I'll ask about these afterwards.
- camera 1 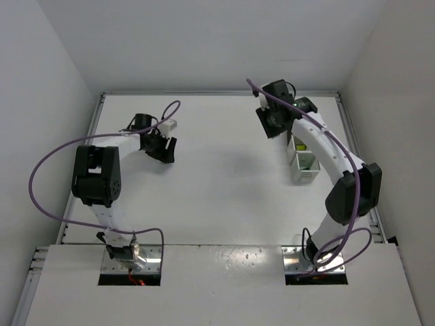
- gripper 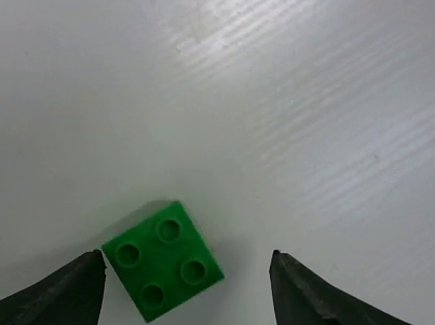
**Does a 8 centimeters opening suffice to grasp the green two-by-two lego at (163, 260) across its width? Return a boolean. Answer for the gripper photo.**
True

